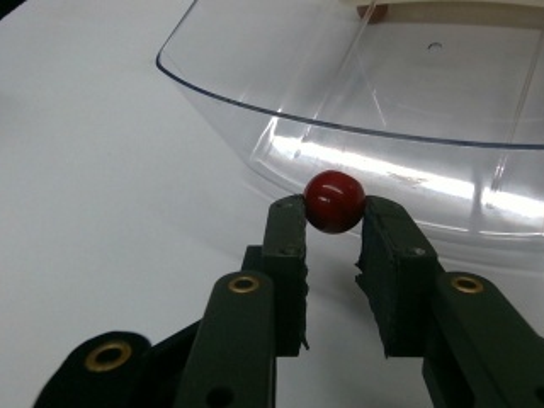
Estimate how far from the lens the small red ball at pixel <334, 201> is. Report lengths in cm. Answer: about 9.3 cm
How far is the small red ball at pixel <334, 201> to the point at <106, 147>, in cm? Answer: about 16.3 cm
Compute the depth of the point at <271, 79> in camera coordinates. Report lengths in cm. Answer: about 20.1 cm
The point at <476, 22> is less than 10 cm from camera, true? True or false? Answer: false
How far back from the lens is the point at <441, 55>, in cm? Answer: about 17.0 cm
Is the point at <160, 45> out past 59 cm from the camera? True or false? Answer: false
